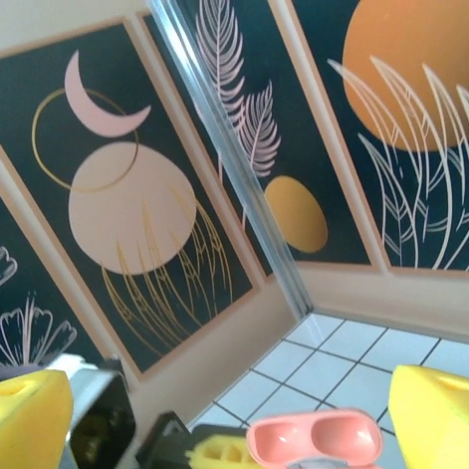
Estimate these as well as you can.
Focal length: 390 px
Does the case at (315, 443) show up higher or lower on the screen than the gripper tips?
Lower
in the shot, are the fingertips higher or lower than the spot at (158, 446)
Higher
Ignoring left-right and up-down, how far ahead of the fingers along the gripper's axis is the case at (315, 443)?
Approximately 4.1 cm
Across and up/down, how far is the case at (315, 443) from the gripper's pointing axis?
Right: 3.7 cm, down: 7.6 cm
